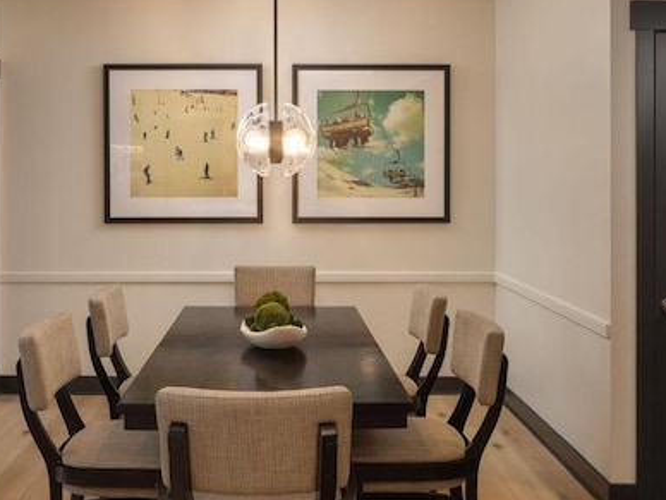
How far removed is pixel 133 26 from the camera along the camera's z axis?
482 cm

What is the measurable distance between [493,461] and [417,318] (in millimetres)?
845

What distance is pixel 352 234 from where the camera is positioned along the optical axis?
16.5 feet

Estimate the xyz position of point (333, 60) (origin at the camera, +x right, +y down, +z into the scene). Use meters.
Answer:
(0.00, -1.20, 4.95)

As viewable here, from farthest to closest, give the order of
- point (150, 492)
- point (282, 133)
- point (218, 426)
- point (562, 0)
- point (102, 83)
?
point (102, 83)
point (562, 0)
point (282, 133)
point (150, 492)
point (218, 426)

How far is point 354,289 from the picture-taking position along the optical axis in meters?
5.05

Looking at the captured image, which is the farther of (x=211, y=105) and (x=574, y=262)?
(x=211, y=105)

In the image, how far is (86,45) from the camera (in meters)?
4.80

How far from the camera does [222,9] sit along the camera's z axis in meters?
4.84

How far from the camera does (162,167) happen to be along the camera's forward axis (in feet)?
15.9

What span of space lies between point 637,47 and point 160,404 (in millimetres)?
2572

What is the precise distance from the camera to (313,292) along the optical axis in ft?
13.8

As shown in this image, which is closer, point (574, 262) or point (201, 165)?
point (574, 262)

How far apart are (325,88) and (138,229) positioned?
4.90 feet

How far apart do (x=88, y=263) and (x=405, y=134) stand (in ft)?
7.20

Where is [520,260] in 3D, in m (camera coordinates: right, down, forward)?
(1.08, 0.06, 4.61)

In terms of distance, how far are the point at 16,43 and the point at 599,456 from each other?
4055 millimetres

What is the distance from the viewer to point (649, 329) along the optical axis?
11.1 feet

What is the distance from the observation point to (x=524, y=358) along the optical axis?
4.62 metres

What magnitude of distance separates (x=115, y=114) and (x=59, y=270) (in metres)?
1.06

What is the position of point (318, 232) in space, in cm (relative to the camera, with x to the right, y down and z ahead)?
(-10, -11, 501)

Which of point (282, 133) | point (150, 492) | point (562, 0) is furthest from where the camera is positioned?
point (562, 0)

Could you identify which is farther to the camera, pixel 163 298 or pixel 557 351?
pixel 163 298
